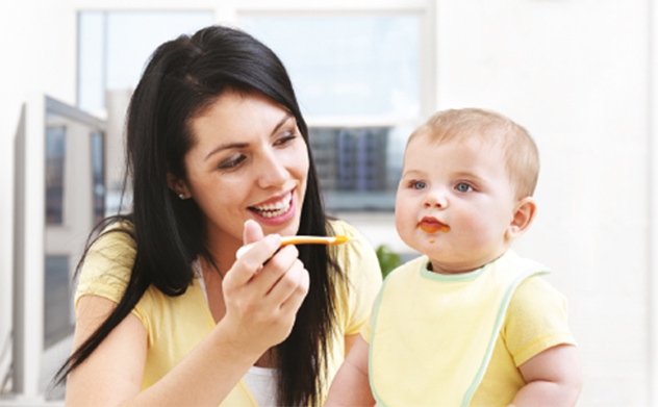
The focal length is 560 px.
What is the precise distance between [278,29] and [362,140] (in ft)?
2.54

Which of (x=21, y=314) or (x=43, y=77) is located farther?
(x=43, y=77)

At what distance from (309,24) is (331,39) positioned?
148 millimetres

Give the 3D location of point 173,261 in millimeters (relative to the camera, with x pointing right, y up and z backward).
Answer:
(-300, -112, -1079)

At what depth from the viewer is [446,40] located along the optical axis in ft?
9.36

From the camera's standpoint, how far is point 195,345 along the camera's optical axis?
1104 millimetres

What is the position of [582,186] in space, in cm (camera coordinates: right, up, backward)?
(126, 8, -278)

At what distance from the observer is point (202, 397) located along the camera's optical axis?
83 cm

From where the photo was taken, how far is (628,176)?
277cm

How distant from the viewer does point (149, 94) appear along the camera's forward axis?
106 cm

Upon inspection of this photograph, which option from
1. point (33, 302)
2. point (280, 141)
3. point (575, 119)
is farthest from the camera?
point (575, 119)

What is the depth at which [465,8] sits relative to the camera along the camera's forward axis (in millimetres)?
2846

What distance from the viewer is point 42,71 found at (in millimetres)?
2842

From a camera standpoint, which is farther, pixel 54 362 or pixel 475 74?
pixel 475 74

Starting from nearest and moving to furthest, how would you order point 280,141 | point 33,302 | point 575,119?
1. point 280,141
2. point 33,302
3. point 575,119

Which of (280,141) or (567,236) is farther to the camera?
(567,236)

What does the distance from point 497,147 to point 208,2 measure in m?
2.66

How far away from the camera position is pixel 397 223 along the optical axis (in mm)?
845

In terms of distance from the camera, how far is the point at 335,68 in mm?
3092

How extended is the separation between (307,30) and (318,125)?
537 millimetres

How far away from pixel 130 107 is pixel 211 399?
61cm

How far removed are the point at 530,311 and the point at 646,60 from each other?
8.43 ft

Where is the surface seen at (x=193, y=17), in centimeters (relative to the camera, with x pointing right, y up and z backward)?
(-76, 105, -314)
